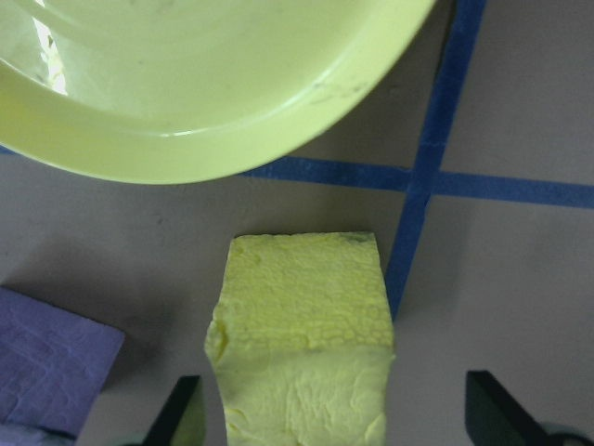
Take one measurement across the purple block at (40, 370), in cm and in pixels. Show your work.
Actual size ≈ 5.4 cm
Edge pixels: (22, 423), (63, 310)
Apparent size = √((63 − 22)² + (423 − 310)²) = 120 px
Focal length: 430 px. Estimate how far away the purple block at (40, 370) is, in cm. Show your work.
Depth = focal length × actual size / apparent size = 430 × 5.4 / 120 = 19.4 cm
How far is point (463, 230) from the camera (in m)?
0.18
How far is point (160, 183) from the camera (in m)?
0.14
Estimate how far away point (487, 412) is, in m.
0.13
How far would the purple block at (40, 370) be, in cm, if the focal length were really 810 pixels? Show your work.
Depth = focal length × actual size / apparent size = 810 × 5.4 / 120 = 36.5 cm
